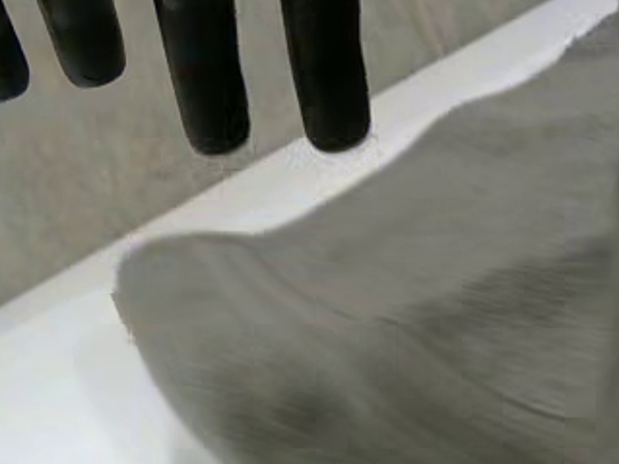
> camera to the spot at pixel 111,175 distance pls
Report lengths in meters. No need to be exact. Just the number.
0.68
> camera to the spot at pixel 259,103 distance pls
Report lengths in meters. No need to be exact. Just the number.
0.69
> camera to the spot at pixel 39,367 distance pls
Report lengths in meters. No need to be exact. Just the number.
0.47
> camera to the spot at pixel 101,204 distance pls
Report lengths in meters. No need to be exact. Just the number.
0.69
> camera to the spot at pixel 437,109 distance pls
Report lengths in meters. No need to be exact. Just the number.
0.57
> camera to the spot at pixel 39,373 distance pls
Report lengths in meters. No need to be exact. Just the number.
0.46
